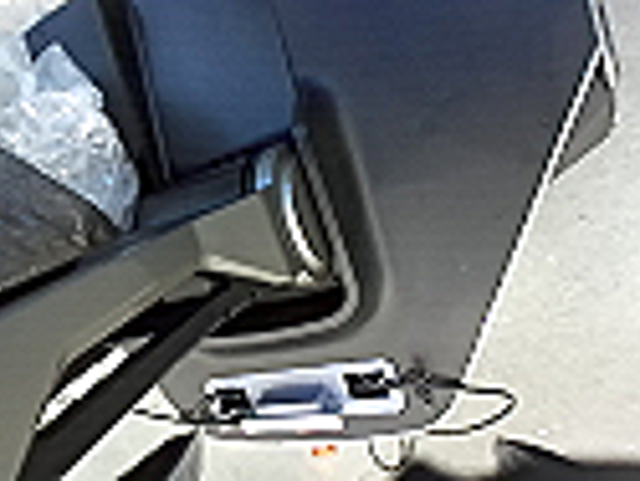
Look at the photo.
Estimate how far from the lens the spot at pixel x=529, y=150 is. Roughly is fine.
roughly 0.37 metres
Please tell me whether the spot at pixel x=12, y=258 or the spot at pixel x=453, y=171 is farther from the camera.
the spot at pixel x=453, y=171
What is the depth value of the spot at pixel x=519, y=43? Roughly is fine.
roughly 0.36 metres
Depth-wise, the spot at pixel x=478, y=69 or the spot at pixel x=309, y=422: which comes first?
the spot at pixel x=478, y=69
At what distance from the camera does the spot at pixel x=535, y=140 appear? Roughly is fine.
roughly 0.37 metres
